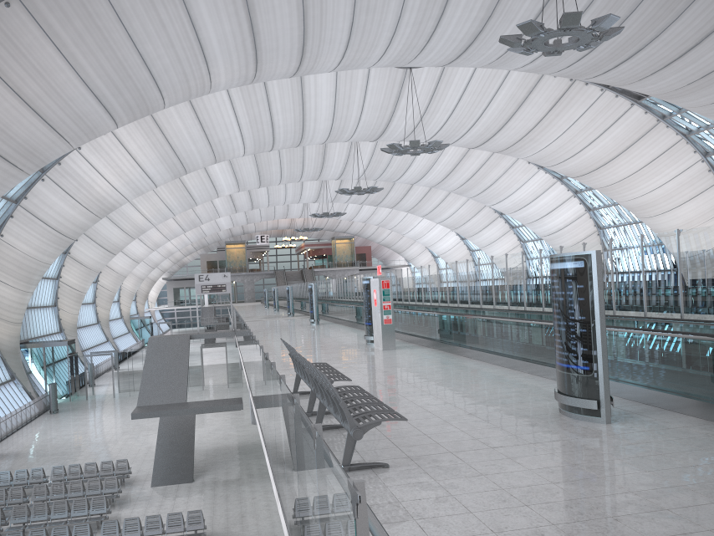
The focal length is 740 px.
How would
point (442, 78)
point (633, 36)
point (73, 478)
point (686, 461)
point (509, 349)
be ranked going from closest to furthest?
point (686, 461) → point (509, 349) → point (73, 478) → point (633, 36) → point (442, 78)

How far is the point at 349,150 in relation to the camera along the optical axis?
64.1 meters

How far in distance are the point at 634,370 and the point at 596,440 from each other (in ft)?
8.20

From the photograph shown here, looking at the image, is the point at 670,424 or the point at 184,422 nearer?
the point at 670,424

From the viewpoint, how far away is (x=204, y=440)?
34039 mm

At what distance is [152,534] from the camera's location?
1946 cm

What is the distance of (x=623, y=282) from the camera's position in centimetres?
1233

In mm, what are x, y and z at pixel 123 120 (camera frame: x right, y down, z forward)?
(-9737, -6135, 31428)

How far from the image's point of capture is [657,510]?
4.95m

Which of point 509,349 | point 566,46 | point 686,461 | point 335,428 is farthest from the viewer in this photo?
point 566,46

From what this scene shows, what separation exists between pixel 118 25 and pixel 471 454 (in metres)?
23.1

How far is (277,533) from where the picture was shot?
20.2 m

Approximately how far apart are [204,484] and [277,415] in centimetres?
2197

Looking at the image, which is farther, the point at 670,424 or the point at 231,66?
the point at 231,66

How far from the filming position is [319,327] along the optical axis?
31330mm

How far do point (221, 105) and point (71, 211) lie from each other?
36.4 ft

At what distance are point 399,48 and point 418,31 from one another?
5.60 ft

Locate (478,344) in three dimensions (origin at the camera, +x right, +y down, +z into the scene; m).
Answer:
(2.51, 1.58, 15.17)

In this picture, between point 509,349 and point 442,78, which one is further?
point 442,78

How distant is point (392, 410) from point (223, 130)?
4052 centimetres

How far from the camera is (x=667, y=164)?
50.1m

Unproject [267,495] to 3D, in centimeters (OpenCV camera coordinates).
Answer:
(-292, 740, 2411)

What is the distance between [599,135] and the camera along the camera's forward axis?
1940 inches
